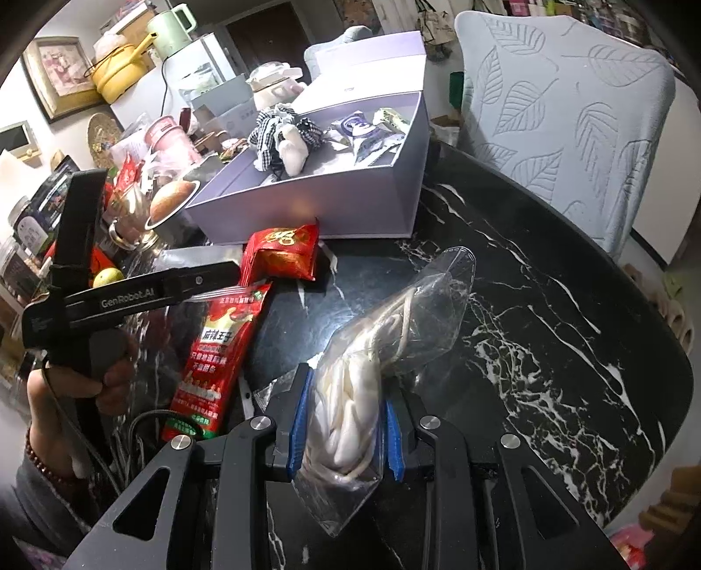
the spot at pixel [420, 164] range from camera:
21.9 centimeters
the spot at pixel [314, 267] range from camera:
19.0 centimeters
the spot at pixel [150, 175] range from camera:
37.8 centimeters
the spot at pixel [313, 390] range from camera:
9.7 centimeters
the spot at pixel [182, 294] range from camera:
13.7 centimeters
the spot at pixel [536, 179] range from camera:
33.4 centimeters
